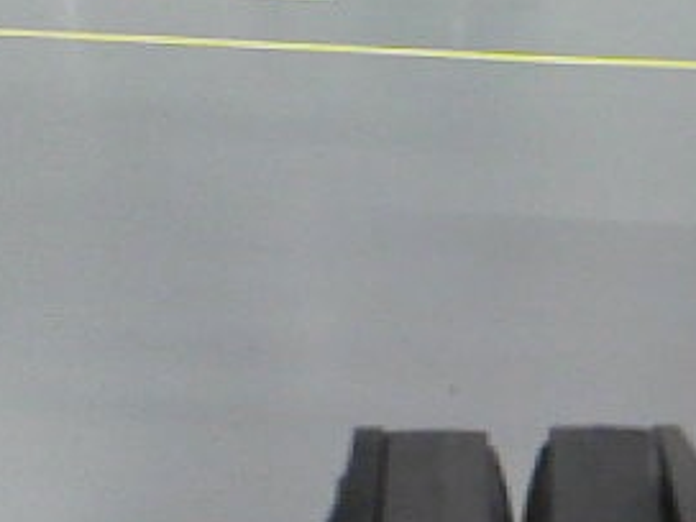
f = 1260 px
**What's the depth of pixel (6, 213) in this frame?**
93.7 in

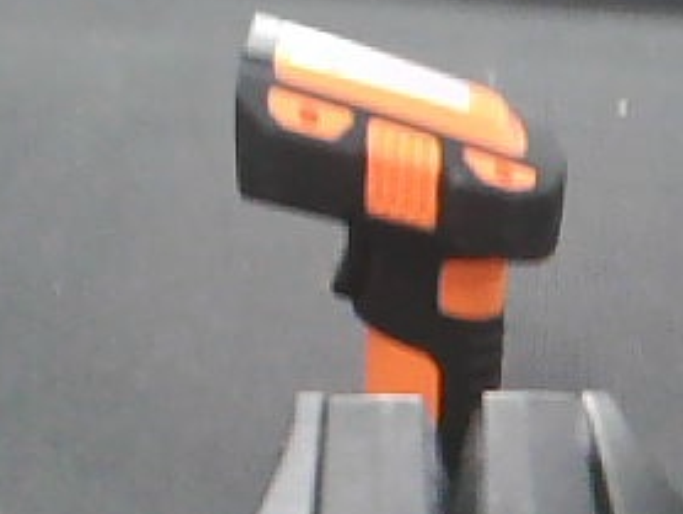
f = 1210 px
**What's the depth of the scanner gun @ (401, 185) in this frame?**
13.0 in

